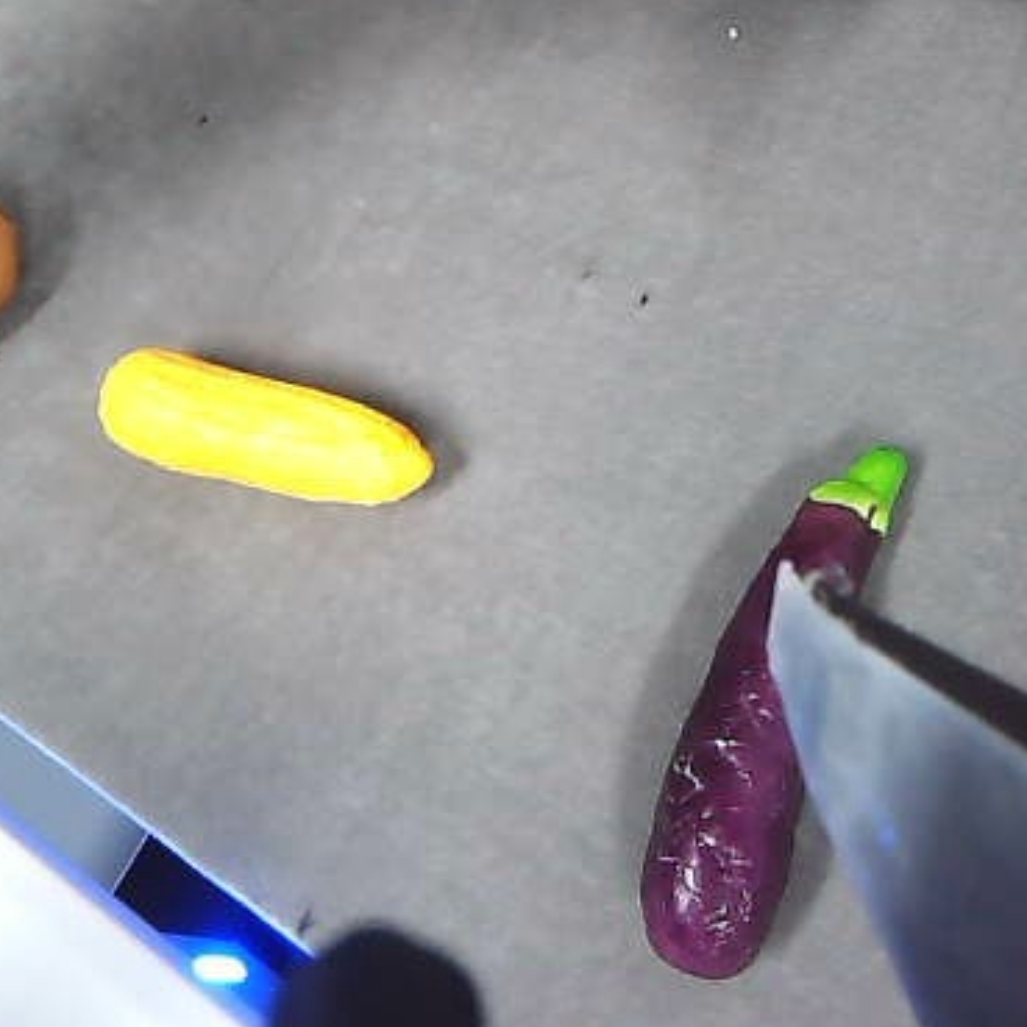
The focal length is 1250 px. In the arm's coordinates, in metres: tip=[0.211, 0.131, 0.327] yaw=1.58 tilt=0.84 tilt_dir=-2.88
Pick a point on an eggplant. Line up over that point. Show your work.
Eggplant: at (730, 797)
Where the gripper would land: (622, 862)
Error right in the image: about 0.035 m
Error up in the image: about 0.016 m
Image right, in the arm's axes = (cos(yaw), sin(yaw)) = (cos(1.58), sin(1.58)) = (-0.009, 1.000)
Image up, in the arm's axes = (-sin(yaw), cos(yaw)) = (-1.000, -0.009)
Move = error right * image right + error up * image up = 0.035 * (-0.009, 1.000) + 0.016 * (-1.000, -0.009) = (-0.016, 0.035) m
Goal = tip + move = (0.211, 0.131) + (-0.016, 0.035) = (0.195, 0.166) m
Length of the move = sqrt((-0.016)^2 + 0.035^2) = 0.038 m
Already lined up (within 0.02 m)? 0.038 >= 0.02, so no
